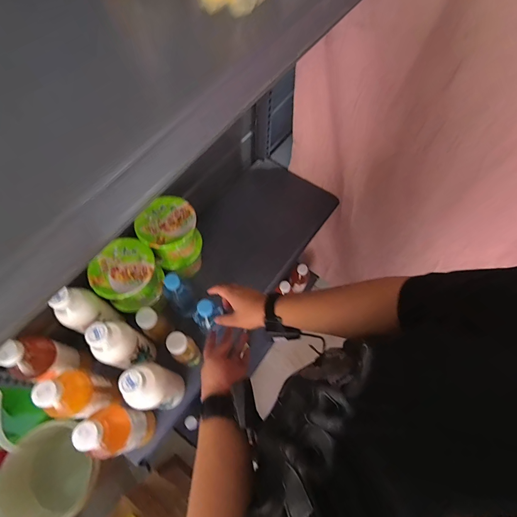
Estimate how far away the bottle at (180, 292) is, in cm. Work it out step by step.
Edges: (163, 279), (195, 310)
Real size ≈ 11.1 cm
Size in pixels = sqrt((195 - 163)^2 + (310 - 279)^2) = 45 px
Focal length ≈ 310 px
Depth = focal length * real size / size in pixels = 310 * 11.1 / 45 = 76.5 cm
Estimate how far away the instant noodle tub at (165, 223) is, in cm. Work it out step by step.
Edges: (137, 237), (191, 205)
Real size ≈ 15.2 cm
Size in pixels = sqrt((191 - 137)^2 + (237 - 205)^2) = 63 px
Depth = focal length * real size / size in pixels = 310 * 15.2 / 63 = 74.8 cm
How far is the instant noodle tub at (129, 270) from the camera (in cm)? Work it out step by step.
Edges: (86, 275), (164, 275)
Real size ≈ 17.6 cm
Size in pixels = 164 - 86 = 78 px
Depth = focal length * real size / size in pixels = 310 * 17.6 / 78 = 69.9 cm
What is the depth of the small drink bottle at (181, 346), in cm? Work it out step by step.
Edges: (172, 331), (196, 365)
Real size ≈ 9.5 cm
Size in pixels = sqrt((196 - 172)^2 + (365 - 331)^2) = 42 px
Depth = focal length * real size / size in pixels = 310 * 9.5 / 42 = 70.1 cm
